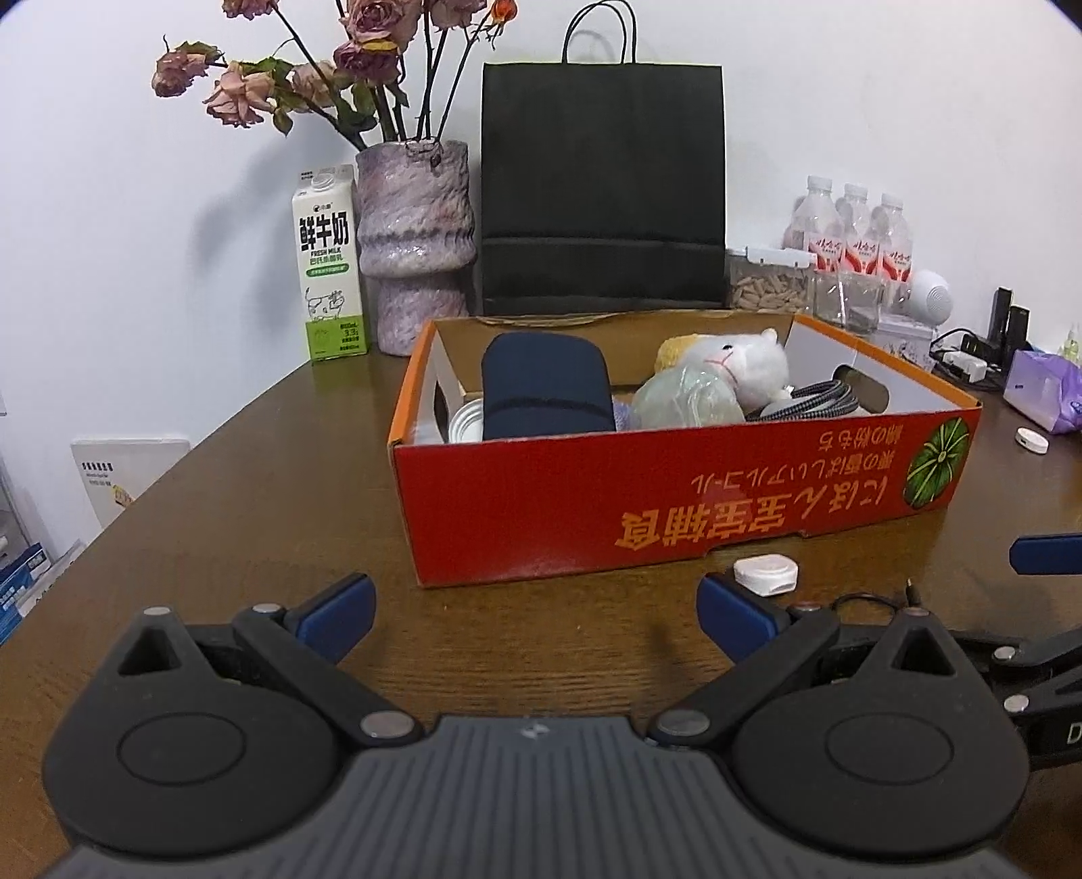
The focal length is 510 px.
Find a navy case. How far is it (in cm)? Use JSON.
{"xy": [545, 393], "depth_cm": 25.8}
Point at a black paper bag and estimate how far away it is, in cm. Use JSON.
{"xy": [602, 190], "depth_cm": 46.0}
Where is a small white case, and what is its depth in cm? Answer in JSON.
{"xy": [766, 573], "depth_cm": 19.2}
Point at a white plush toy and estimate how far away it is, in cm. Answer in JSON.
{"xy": [751, 362], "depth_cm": 28.3}
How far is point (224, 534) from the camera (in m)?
0.25
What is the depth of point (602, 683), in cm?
16.6
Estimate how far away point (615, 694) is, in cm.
16.1
